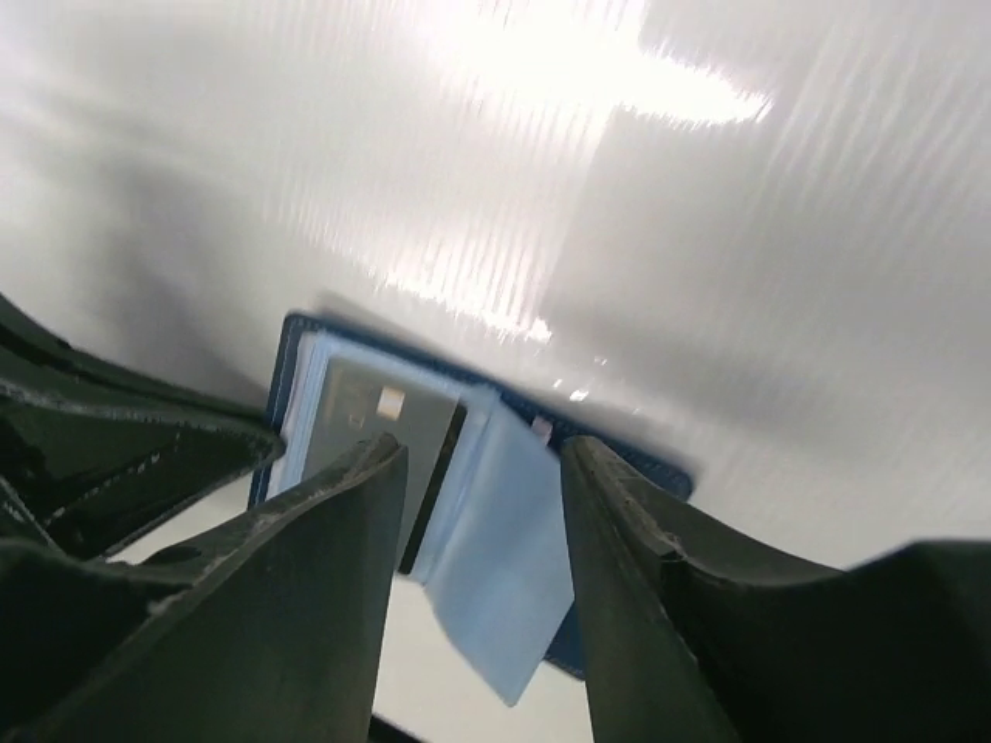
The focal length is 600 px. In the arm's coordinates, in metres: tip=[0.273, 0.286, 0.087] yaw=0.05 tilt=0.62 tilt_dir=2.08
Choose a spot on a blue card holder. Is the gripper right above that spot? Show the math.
Blue card holder: pixel (497, 434)
Spot straight below the gripper: (555, 352)
Offset right in the picture ≈ -0.020 m
Offset up in the picture ≈ -0.032 m
Picture right, in the arm's axes = (cos(yaw), sin(yaw)) = (cos(0.05), sin(0.05)) = (0.999, 0.050)
Picture up, in the arm's axes = (-sin(yaw), cos(yaw)) = (-0.050, 0.999)
Move = offset right × picture right + offset up × picture up = -0.020 × (0.999, 0.050) + (-0.032) × (-0.050, 0.999) = (-0.018, -0.033) m
Goal = tip + move = (0.273, 0.286) + (-0.018, -0.033) = (0.255, 0.253) m
Length of the move = √((-0.018)² + (-0.033)²) = 0.038 m
Lined up (within 0.02 m)? 0.038 ≥ 0.02, so no
